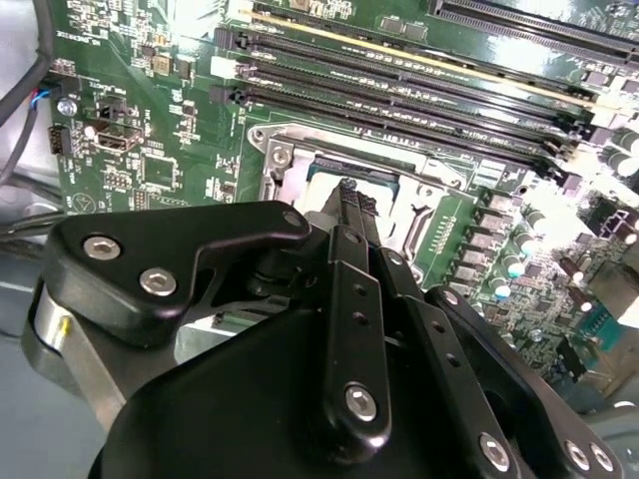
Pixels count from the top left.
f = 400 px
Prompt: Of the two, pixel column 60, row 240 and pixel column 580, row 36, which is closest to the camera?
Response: pixel column 60, row 240

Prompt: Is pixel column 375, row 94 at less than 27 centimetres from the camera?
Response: yes

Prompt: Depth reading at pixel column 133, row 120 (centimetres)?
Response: 18.0

